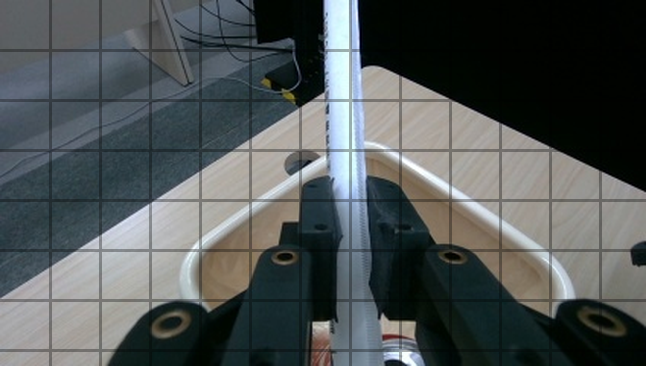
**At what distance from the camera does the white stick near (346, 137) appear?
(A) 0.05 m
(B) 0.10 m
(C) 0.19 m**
(B) 0.10 m

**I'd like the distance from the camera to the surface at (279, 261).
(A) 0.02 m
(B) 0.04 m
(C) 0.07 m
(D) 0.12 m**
(C) 0.07 m

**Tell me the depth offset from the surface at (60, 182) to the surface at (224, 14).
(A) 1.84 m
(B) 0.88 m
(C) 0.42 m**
(B) 0.88 m

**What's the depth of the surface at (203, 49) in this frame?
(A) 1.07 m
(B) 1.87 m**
(B) 1.87 m

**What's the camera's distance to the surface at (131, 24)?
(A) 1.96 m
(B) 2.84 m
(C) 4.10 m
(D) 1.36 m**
(D) 1.36 m

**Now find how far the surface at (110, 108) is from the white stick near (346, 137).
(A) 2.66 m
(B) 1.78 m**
(B) 1.78 m

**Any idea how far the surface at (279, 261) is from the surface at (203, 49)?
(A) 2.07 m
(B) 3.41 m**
(A) 2.07 m

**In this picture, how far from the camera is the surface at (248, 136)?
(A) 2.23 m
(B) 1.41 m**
(B) 1.41 m

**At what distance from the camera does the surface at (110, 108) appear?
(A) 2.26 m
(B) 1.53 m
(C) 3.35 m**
(B) 1.53 m

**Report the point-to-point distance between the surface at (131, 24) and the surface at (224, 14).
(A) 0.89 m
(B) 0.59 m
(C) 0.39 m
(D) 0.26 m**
(A) 0.89 m

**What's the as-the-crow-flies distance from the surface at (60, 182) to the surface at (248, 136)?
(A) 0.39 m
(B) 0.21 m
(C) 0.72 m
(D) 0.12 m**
(C) 0.72 m

